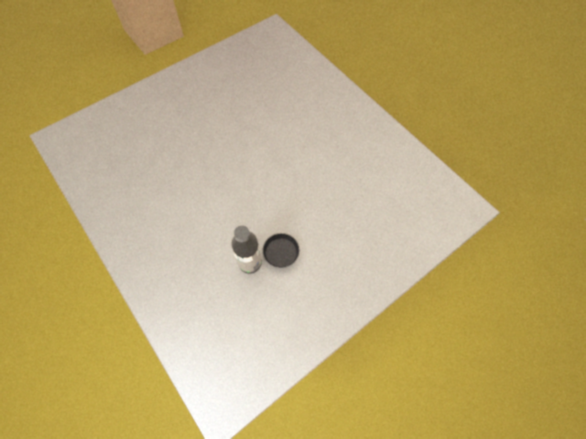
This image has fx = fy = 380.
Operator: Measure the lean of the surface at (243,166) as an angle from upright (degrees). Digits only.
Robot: 90
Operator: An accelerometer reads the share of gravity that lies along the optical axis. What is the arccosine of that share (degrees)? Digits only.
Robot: 26
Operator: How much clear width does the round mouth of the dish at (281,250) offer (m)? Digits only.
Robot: 0.084
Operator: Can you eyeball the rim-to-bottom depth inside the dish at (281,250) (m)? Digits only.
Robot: 0.018
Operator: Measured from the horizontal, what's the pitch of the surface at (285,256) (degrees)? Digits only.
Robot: 0
